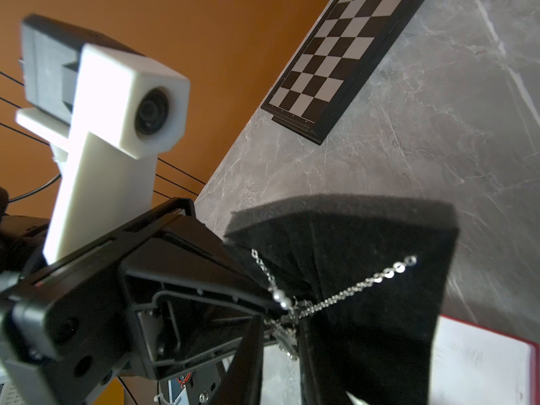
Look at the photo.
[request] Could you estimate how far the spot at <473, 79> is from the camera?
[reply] about 24.5 cm
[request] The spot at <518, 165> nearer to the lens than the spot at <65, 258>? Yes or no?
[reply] no
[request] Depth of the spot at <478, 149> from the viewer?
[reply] about 22.0 cm
